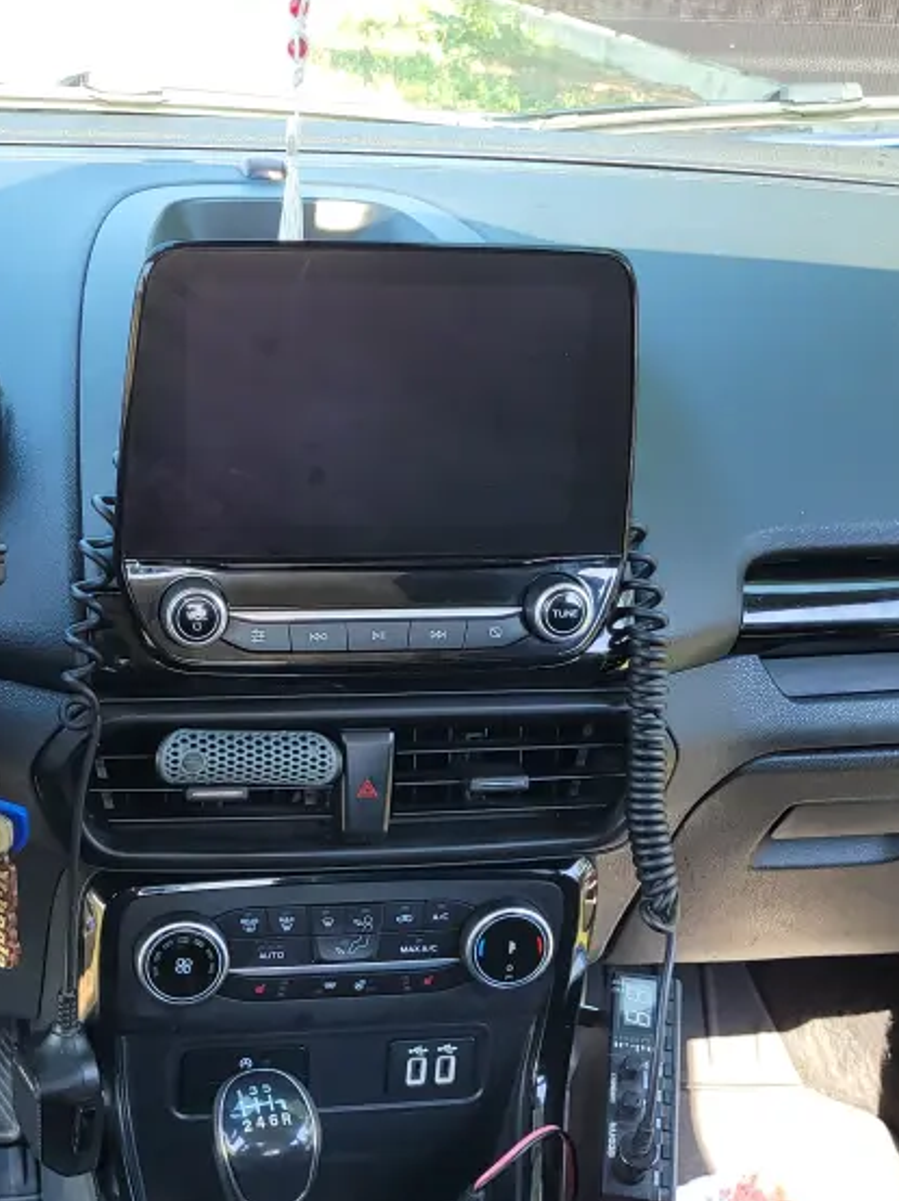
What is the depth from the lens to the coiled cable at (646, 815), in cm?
87.7
